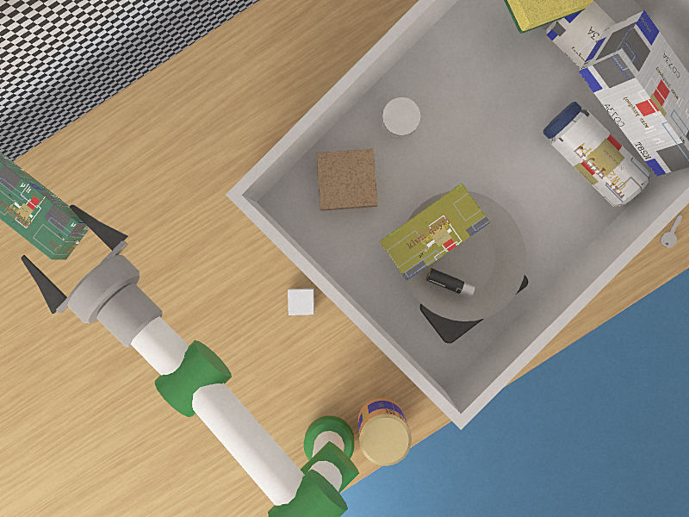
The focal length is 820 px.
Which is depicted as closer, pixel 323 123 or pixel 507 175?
pixel 323 123

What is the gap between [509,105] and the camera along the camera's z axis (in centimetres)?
114.9

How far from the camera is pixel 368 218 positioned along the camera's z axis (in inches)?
45.34

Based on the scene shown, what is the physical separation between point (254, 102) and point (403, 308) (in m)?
0.36

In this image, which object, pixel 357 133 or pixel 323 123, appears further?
pixel 357 133

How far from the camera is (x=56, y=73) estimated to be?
119.7 centimetres

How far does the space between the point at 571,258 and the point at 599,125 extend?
0.19 metres

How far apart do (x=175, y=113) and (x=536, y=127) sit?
50.8 cm

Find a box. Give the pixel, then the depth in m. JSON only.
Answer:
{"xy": [346, 179], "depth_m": 1.117}

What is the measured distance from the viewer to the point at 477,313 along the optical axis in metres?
1.11

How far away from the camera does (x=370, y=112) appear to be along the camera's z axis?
45.26 inches

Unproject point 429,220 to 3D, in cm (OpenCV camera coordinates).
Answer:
(10.4, -4.7, 100.9)

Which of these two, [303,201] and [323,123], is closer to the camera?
[323,123]

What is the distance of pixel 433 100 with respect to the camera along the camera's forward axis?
3.771 ft

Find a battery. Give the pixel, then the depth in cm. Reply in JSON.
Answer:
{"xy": [450, 283], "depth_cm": 110.1}

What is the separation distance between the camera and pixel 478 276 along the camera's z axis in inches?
44.50

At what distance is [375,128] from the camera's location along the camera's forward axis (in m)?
1.15

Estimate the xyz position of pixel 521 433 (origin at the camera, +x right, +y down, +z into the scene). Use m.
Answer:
(0.415, 0.411, 1.925)

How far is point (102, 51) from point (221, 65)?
204mm
